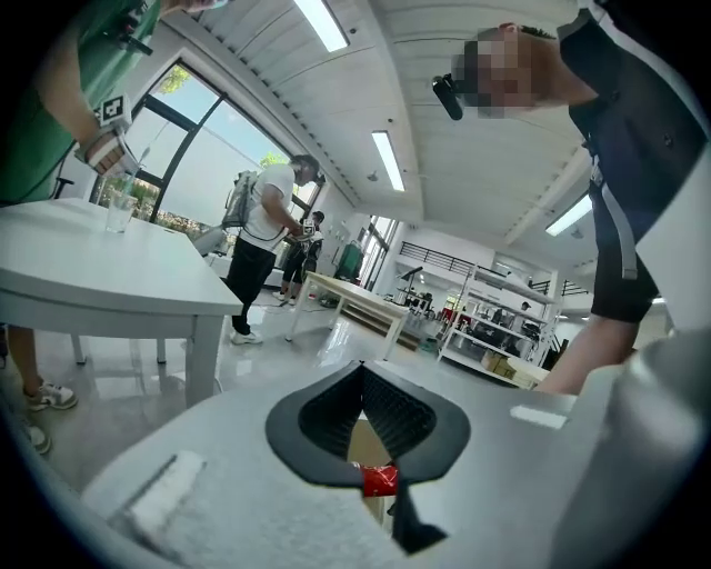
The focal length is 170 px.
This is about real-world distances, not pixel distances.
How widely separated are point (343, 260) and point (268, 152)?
3068 mm

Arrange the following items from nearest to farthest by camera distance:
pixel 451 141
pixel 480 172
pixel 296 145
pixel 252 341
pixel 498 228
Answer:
1. pixel 252 341
2. pixel 451 141
3. pixel 480 172
4. pixel 296 145
5. pixel 498 228

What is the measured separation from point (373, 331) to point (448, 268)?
339.9 cm

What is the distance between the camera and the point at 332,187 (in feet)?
11.309

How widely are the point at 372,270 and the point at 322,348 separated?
152.33 inches

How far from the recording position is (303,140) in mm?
2290

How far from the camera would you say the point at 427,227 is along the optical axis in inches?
143.10

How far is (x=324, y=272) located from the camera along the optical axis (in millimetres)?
3672

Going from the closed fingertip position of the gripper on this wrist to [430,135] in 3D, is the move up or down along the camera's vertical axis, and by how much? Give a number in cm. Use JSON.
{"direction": "up", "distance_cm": 181.7}

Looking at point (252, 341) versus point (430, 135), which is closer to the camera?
point (252, 341)

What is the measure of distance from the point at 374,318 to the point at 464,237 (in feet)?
8.755

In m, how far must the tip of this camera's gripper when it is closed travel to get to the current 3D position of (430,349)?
3.540

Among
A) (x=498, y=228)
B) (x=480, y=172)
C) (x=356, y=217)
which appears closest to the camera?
(x=480, y=172)

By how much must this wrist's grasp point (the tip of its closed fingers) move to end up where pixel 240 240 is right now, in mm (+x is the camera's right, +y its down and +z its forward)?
(-783, -303, 848)

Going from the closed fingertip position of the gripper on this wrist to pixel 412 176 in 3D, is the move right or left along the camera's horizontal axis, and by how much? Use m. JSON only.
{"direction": "right", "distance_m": 0.862}

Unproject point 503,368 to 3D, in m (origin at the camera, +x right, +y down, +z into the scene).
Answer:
(2.537, 1.573, 2.146)

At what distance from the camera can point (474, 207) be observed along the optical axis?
2512 mm

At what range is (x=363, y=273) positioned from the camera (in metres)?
5.293

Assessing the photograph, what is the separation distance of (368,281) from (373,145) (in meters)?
3.906

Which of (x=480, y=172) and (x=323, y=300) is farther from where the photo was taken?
(x=323, y=300)

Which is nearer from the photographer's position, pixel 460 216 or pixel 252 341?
pixel 252 341

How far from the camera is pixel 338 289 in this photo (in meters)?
1.390

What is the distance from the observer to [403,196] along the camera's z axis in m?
3.288

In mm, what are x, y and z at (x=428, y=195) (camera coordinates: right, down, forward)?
(1341, -1592, 2863)

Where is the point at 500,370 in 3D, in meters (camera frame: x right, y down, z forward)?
(2.498, 1.624, 2.178)

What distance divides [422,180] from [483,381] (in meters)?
3.579

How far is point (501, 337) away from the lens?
8.654 ft
